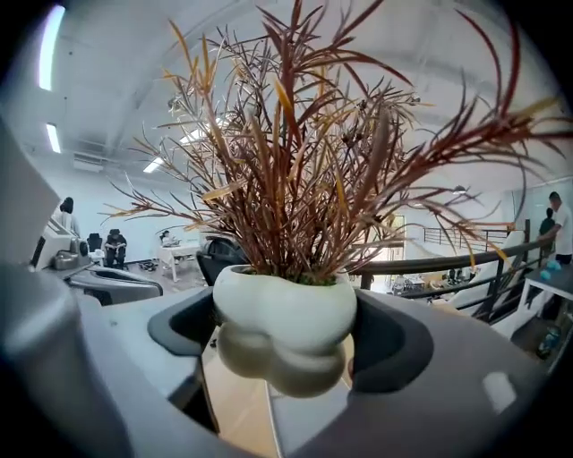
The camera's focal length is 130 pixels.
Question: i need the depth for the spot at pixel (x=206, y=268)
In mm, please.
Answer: 978 mm.

